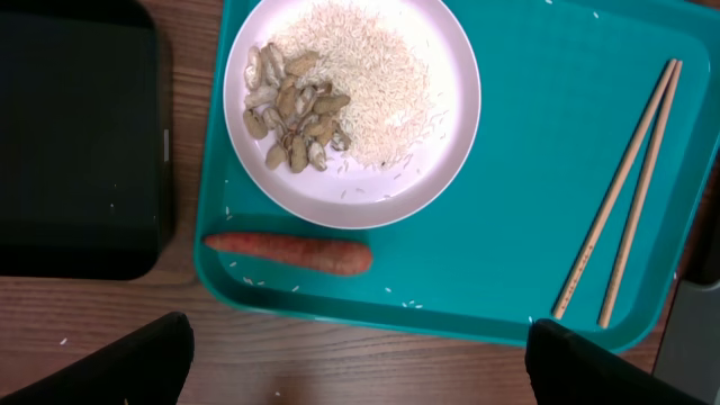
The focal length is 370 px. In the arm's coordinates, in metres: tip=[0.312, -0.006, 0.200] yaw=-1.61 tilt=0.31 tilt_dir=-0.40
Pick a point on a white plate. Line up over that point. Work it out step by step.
White plate: at (361, 198)
Spot straight below the gripper: (332, 204)
Error right in the picture ≈ 0.023 m
Error up in the picture ≈ 0.004 m
Picture right, in the arm's axes = (cos(yaw), sin(yaw)) = (cos(-1.61), sin(-1.61)) = (-0.039, -0.999)
Picture up, in the arm's axes = (-sin(yaw), cos(yaw)) = (0.999, -0.039)
Move = error right × picture right + error up × picture up = 0.023 × (-0.039, -0.999) + 0.004 × (0.999, -0.039) = (0.003, -0.023) m
Goal = tip + move = (0.312, -0.006) + (0.003, -0.023) = (0.315, -0.029) m
Length of the move = √(0.003² + (-0.023)²) = 0.023 m
Lined up before the move (within 0.02 m)? 0.023 ≥ 0.02, so no
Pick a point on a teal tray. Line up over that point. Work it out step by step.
Teal tray: at (474, 259)
Spot straight below the gripper: (332, 204)
Error right in the picture ≈ 0.122 m
Error up in the picture ≈ -0.051 m
Picture right, in the arm's axes = (cos(yaw), sin(yaw)) = (cos(-1.61), sin(-1.61)) = (-0.039, -0.999)
Picture up, in the arm's axes = (-sin(yaw), cos(yaw)) = (0.999, -0.039)
Move = error right × picture right + error up × picture up = 0.122 × (-0.039, -0.999) + (-0.051) × (0.999, -0.039) = (-0.056, -0.120) m
Goal = tip + move = (0.312, -0.006) + (-0.056, -0.120) = (0.256, -0.126) m
Length of the move = √((-0.056)² + (-0.120)²) = 0.132 m
Lined up before the move (within 0.02 m)? 0.132 ≥ 0.02, so no
